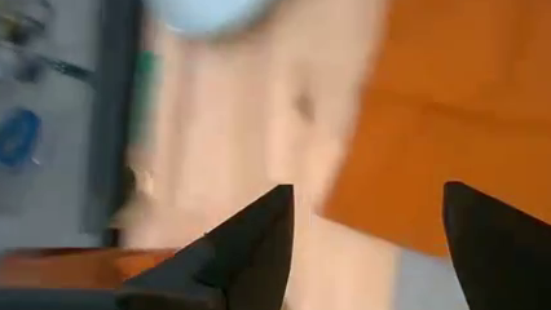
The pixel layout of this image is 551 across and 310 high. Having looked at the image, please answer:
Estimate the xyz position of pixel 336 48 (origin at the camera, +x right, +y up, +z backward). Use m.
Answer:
(0.058, 0.101, -0.387)

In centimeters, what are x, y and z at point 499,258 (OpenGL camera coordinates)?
(4.2, -1.9, -7.3)

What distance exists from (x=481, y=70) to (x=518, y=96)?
34 millimetres

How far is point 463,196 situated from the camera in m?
0.091

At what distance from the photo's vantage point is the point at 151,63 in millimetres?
518

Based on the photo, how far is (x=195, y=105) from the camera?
47.2 cm

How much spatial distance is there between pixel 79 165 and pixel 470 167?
1.825m

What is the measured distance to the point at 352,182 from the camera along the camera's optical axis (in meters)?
0.359

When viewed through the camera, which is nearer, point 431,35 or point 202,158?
point 431,35

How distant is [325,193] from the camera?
37.6cm

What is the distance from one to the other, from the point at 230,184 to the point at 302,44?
156 millimetres

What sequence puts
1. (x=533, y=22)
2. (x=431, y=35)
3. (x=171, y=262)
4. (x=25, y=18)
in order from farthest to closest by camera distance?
1. (x=25, y=18)
2. (x=431, y=35)
3. (x=533, y=22)
4. (x=171, y=262)

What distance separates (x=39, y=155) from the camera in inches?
79.36

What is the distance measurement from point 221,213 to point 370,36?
0.226 m

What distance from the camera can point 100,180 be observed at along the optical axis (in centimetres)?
51.8

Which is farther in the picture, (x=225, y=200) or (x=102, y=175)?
(x=102, y=175)

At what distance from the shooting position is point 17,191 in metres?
2.063

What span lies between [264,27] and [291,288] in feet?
0.849

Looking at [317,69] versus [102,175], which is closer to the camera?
[317,69]

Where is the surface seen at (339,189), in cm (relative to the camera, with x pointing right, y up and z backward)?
(5.7, -3.0, -36.4)

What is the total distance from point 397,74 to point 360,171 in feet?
0.294

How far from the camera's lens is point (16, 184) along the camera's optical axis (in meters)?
2.078

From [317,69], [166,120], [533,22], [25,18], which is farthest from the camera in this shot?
[25,18]
